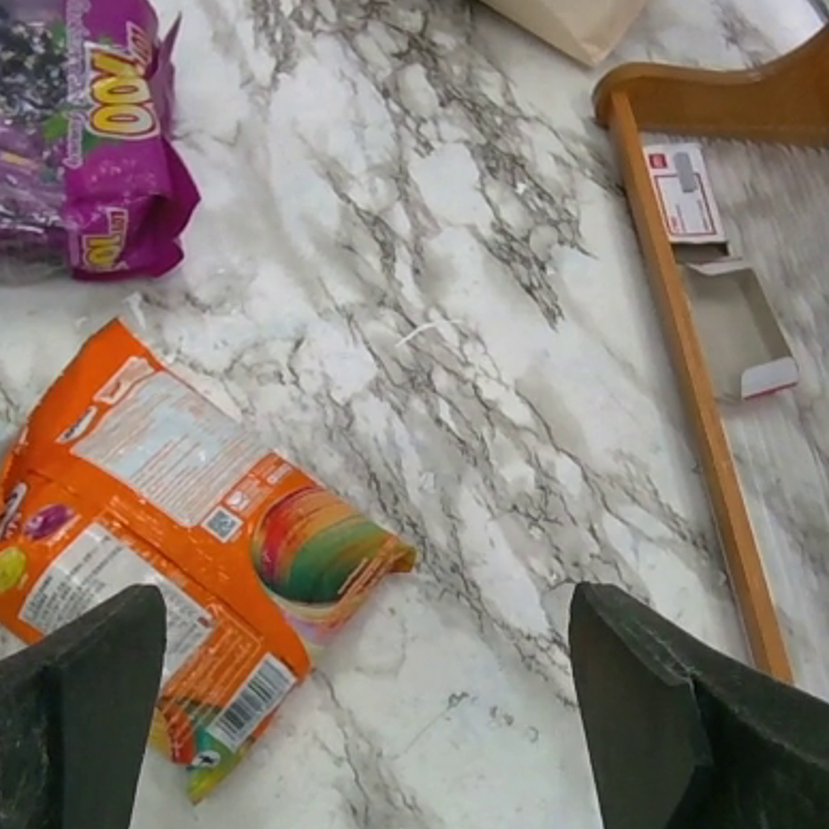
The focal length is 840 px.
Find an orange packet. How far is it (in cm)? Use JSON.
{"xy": [146, 526], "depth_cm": 31.4}
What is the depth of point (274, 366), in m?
0.394
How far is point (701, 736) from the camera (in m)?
0.089
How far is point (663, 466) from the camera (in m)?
0.425
